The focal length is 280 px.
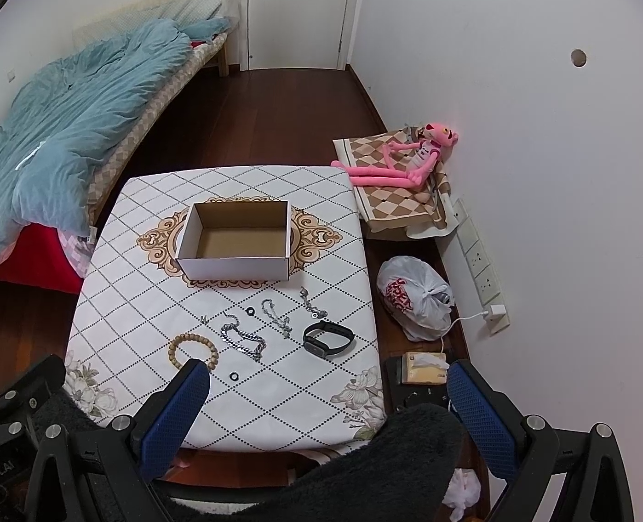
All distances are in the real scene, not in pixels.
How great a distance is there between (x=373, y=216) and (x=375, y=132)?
37.74 inches

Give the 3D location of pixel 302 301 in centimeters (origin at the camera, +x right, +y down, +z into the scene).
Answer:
(-3.0, 6.5, 45.9)

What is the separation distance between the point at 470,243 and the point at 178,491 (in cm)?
95.4

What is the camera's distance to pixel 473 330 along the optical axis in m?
0.77

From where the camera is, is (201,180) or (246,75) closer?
(201,180)

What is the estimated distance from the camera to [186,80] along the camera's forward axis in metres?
1.10

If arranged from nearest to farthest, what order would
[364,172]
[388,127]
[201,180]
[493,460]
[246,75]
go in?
1. [493,460]
2. [201,180]
3. [364,172]
4. [388,127]
5. [246,75]

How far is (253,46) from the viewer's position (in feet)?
6.18

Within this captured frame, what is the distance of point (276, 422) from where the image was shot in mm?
350

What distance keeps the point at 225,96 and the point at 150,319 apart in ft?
6.33

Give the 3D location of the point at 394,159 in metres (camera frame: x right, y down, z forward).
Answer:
(0.281, -0.399, 1.034)

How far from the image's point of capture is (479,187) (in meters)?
0.73

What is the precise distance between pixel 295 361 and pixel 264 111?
5.540 feet

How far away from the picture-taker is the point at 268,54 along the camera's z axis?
198.6 cm

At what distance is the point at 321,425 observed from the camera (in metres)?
0.35

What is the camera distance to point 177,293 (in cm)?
44.5

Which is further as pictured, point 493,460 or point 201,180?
point 201,180

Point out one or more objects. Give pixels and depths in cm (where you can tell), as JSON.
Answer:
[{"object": "wall power strip", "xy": [481, 262], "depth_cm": 74.4}, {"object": "pink plush toy", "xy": [421, 174], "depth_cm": 84.3}, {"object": "thick silver chain bracelet", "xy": [243, 338]}, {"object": "empty open cardboard box", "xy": [238, 239], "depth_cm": 51.2}, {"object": "white plastic bag", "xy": [416, 303], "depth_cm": 77.1}, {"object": "black smart band", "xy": [328, 335]}]
